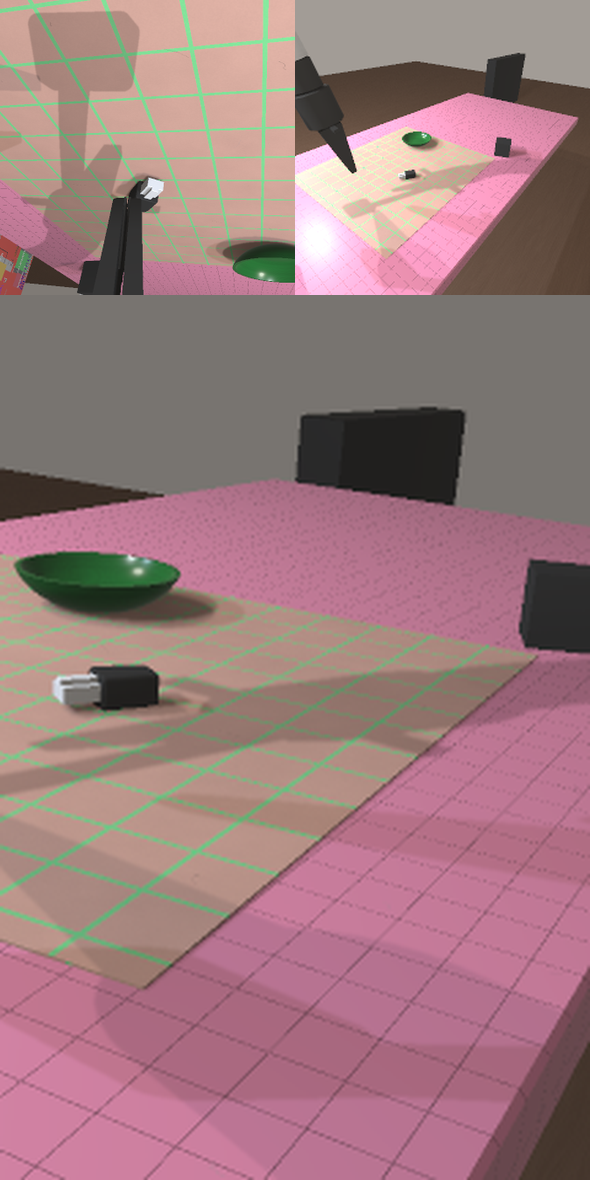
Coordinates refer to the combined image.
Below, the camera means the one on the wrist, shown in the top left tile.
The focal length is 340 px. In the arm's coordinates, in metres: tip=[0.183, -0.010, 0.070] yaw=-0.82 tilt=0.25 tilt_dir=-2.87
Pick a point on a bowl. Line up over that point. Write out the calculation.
Bowl: at (280, 266)
Spot straight below the gripper: (150, 81)
Gap right in the image ~ 0.133 m
Gap up in the image ~ -0.250 m
Image right, in the arm's axes = (cos(yaw), sin(yaw)) = (cos(-0.82), sin(-0.82)) = (0.682, -0.731)
Image up, in the arm's axes = (-sin(yaw), cos(yaw)) = (0.731, 0.682)
Move = gap right * image right + gap up * image up = 0.133 * (0.682, -0.731) + (-0.250) * (0.731, 0.682) = (-0.092, -0.268) m
Goal = tip + move = (0.183, -0.010) + (-0.092, -0.268) = (0.091, -0.278) m
Length of the move = sqrt((-0.092)**2 + (-0.268)**2) = 0.283 m
Lined up already (within 0.02 m)? 0.283 >= 0.02, so no
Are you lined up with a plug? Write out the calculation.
Plug: at (147, 192)
Spot straight below the gripper: (150, 81)
Gap right in the image ~ -0.001 m
Gap up in the image ~ -0.101 m
Image right, in the arm's axes = (cos(yaw), sin(yaw)) = (cos(-0.82), sin(-0.82)) = (0.682, -0.731)
Image up, in the arm's axes = (-sin(yaw), cos(yaw)) = (0.731, 0.682)
Move = gap right * image right + gap up * image up = -0.001 * (0.682, -0.731) + (-0.101) * (0.731, 0.682) = (-0.075, -0.068) m
Goal = tip + move = (0.183, -0.010) + (-0.075, -0.068) = (0.108, -0.078) m
Length of the move = sqrt((-0.075)**2 + (-0.068)**2) = 0.101 m
Lined up (within 0.02 m)? 0.101 >= 0.02, so no
